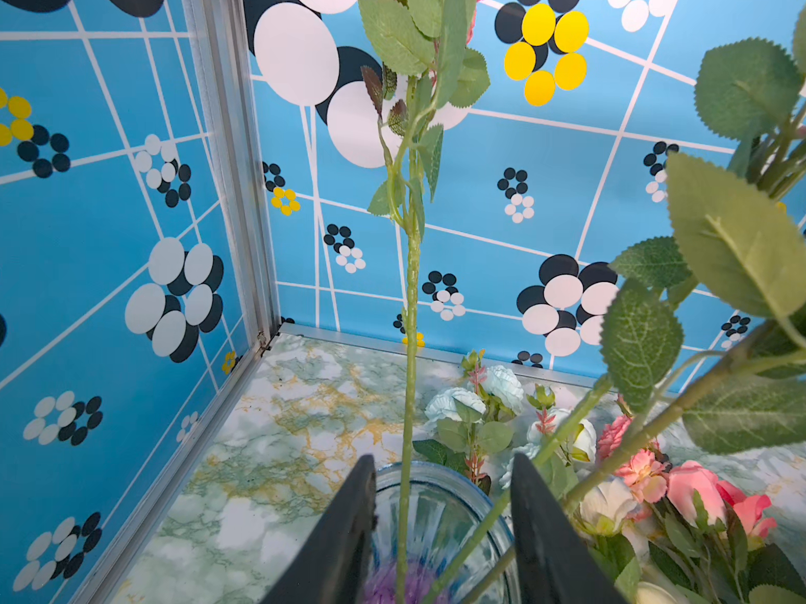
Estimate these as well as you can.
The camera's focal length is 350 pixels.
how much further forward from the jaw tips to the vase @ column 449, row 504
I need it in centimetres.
5.2 centimetres ahead.
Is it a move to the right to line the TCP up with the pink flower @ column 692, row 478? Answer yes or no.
Yes
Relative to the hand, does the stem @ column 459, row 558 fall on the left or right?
Easy: right.
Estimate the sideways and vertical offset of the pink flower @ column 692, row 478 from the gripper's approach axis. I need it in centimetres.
It's 26.9 centimetres right and 25.9 centimetres down.
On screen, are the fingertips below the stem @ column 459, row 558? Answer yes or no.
No.
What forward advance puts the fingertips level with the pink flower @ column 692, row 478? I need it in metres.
Approx. 0.175 metres.
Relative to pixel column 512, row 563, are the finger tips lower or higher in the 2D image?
The finger tips are higher in the 2D image.
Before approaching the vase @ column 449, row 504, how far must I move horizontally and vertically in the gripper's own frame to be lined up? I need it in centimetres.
It's 0.7 centimetres right and 9.8 centimetres down.
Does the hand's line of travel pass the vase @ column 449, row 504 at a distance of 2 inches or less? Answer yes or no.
No
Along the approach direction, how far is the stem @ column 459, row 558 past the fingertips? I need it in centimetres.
Close to 3.2 centimetres.
